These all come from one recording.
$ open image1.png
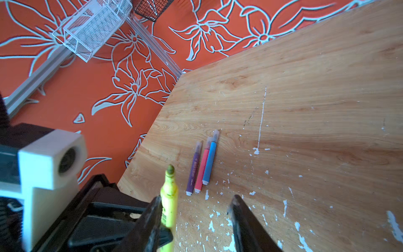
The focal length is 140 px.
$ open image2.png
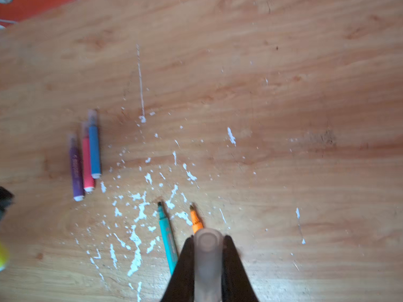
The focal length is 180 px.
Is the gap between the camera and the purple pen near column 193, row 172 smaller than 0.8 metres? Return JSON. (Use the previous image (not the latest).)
{"answer": true}
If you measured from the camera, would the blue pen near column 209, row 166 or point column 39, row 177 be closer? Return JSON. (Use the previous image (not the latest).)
{"answer": "point column 39, row 177"}
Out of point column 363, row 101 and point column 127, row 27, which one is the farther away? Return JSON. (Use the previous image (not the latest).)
{"answer": "point column 127, row 27"}
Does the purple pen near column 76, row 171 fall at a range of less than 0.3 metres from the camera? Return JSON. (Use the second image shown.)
{"answer": false}
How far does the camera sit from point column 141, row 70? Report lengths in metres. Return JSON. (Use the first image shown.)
{"answer_m": 0.736}
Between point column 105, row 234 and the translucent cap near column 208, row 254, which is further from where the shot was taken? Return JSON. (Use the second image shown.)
{"answer": "point column 105, row 234"}
